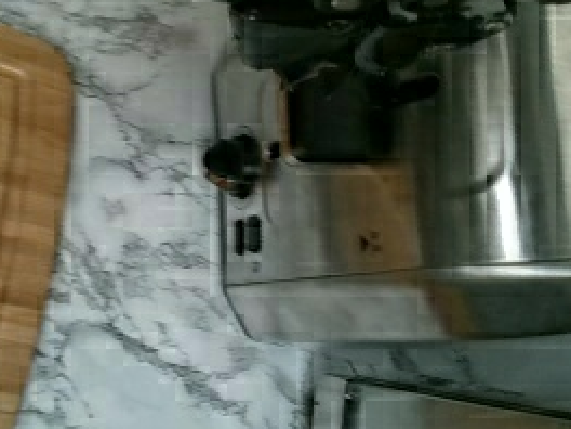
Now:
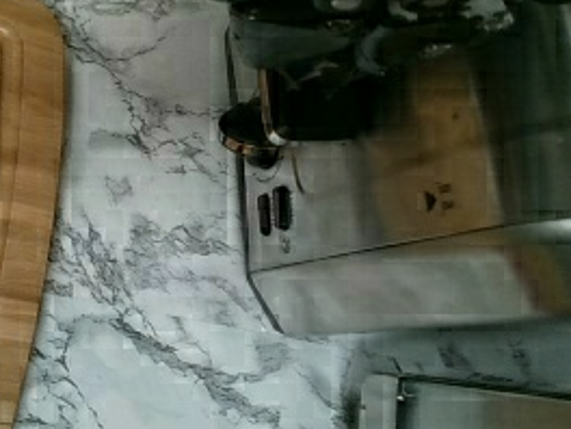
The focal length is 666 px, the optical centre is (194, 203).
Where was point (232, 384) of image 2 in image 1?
[206, 381]
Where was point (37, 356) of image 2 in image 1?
[38, 355]
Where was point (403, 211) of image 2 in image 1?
[346, 249]
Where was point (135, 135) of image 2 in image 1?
[129, 161]
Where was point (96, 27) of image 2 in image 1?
[99, 65]
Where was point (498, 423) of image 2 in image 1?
[424, 421]
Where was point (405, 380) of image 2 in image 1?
[352, 381]
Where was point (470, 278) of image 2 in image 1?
[394, 306]
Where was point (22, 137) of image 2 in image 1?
[32, 166]
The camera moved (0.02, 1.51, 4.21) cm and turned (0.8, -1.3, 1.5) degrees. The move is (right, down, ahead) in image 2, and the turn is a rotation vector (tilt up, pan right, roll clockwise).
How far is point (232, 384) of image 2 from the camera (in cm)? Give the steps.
Same point in image 1: (206, 381)
Lens distortion: small
Corrected for the turn = (206, 381) rotated by (-0.8, 1.3, -1.5) degrees = (226, 391)
Parallax in y = 391 - 384 = 7 px, too small to triangulate
Estimated depth ≈ 29.2 cm
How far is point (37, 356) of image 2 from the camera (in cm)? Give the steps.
Same point in image 1: (38, 355)
Lens distortion: small
Corrected for the turn = (38, 355) rotated by (-0.8, 1.3, -1.5) degrees = (58, 368)
Parallax in x = 58 - 37 = 21 px
Pixels from centre = 58 - 194 = -136 px
Depth = (focal length × move right - pixels from centre × move ahead) / parallax = (666 × 0.02 - (-136) × 4.21) / 21 = (13.32 - (-572.56)) / 21 = 585.88 / 21 = 27.9 cm
